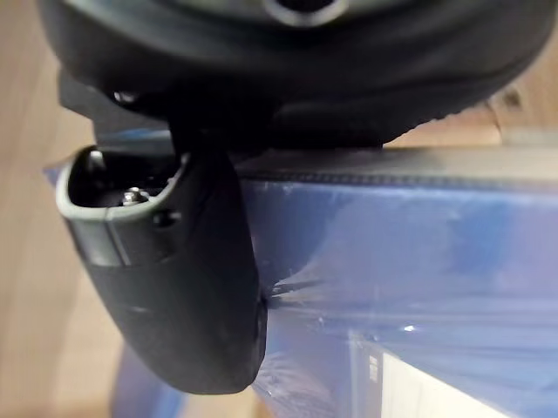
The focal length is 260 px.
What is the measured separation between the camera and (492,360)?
0.260 feet

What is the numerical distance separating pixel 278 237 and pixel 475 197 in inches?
1.97

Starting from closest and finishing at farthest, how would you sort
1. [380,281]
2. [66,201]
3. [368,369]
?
1. [66,201]
2. [380,281]
3. [368,369]

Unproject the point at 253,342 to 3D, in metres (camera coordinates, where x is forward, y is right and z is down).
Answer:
(0.080, -0.009, 0.040)

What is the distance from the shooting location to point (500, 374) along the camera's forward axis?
0.266 feet

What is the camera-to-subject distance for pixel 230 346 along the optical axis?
2.85 inches

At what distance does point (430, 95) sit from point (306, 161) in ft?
0.107

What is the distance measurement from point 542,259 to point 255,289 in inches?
2.84

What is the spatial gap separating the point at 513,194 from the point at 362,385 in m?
0.091

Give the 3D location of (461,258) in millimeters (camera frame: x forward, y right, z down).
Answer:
(63, 43, 11)

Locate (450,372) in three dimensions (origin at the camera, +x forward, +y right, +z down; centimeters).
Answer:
(8.8, 5.6, 5.4)

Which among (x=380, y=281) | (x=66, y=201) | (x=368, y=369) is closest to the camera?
(x=66, y=201)

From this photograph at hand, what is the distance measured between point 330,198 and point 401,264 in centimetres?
2.5

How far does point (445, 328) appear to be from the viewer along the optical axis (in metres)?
0.077

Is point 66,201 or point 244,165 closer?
point 66,201

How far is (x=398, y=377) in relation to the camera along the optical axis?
96mm

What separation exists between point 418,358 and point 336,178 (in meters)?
0.070

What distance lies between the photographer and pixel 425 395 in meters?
0.098

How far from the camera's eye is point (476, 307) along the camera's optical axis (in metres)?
0.071

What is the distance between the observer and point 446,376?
90 millimetres

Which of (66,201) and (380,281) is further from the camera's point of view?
(380,281)

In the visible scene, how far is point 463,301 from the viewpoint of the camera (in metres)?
0.070

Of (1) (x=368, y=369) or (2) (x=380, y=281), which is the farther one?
(1) (x=368, y=369)
